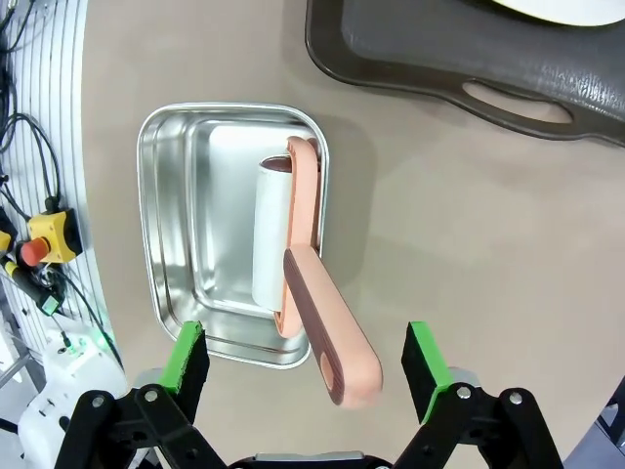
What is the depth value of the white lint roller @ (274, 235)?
22.4 centimetres or so.
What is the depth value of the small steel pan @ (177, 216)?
26.9 centimetres or so.
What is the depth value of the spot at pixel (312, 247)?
21.5 centimetres or so.
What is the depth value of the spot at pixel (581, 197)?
21.8 centimetres or so.
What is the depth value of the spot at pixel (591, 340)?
25.6 centimetres or so.
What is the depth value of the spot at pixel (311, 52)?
19.6 centimetres or so.
